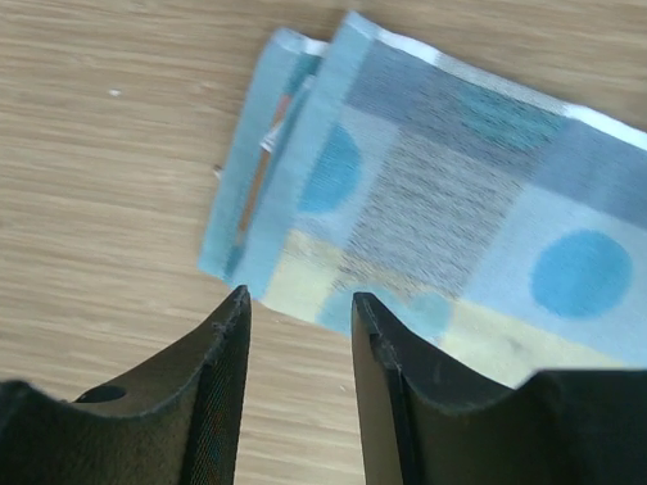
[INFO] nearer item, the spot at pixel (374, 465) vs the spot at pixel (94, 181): the spot at pixel (374, 465)
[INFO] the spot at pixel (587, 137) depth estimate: 21.8 centimetres
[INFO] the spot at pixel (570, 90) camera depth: 22.7 centimetres
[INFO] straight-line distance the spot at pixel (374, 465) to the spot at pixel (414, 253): 14.2 centimetres
